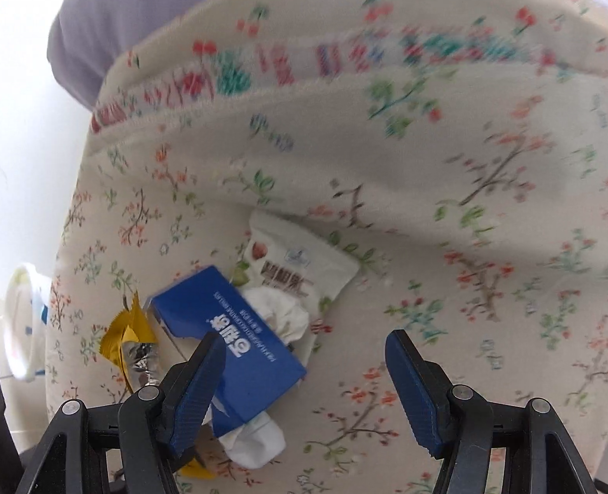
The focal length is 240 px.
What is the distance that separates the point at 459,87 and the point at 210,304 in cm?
16.4

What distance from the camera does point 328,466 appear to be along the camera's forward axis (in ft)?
0.410

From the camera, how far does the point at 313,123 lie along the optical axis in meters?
0.099

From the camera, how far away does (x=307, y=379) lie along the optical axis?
0.483ft

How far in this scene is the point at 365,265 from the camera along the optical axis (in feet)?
0.518

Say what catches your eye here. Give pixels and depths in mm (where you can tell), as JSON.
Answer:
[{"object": "white snack packet", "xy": [295, 263], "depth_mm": 164}, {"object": "glossy blue carton", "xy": [233, 341]}]

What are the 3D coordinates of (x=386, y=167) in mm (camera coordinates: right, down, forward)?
(37, -36, 105)

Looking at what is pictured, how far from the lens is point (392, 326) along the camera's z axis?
145 millimetres

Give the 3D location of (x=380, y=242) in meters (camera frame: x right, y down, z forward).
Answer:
(0.050, -0.003, 0.159)

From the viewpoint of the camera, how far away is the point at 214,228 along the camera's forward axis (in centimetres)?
19.3

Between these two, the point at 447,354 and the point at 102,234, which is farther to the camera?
the point at 102,234

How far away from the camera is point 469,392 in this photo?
58 mm

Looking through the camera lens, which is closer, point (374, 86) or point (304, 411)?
point (374, 86)

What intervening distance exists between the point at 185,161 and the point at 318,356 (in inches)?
6.18

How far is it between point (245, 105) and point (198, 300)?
0.358 ft

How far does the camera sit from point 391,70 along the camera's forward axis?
0.071 meters

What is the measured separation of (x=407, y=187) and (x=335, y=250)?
2.58 inches

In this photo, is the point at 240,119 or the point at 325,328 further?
the point at 325,328
